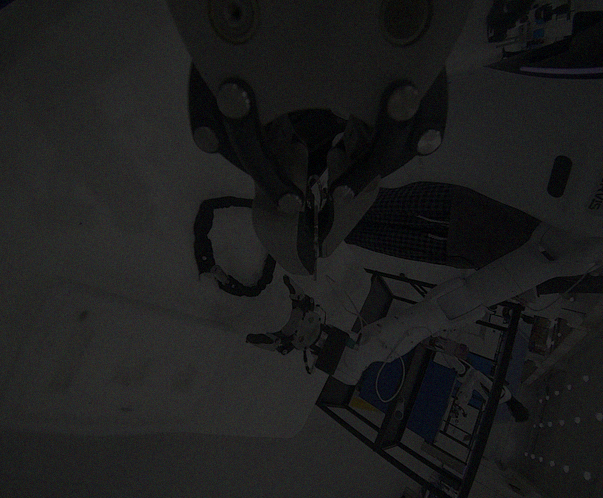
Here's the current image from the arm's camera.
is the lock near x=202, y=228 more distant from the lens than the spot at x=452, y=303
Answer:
no
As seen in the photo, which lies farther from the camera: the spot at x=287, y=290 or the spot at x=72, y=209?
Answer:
the spot at x=287, y=290
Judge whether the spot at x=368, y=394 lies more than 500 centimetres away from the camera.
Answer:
no
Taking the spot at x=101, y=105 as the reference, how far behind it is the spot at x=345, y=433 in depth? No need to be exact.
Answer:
206 centimetres
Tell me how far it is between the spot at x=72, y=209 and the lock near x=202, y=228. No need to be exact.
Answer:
18 centimetres
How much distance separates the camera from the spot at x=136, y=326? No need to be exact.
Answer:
34 centimetres
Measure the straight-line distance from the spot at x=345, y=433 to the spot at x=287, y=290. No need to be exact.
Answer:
255 centimetres
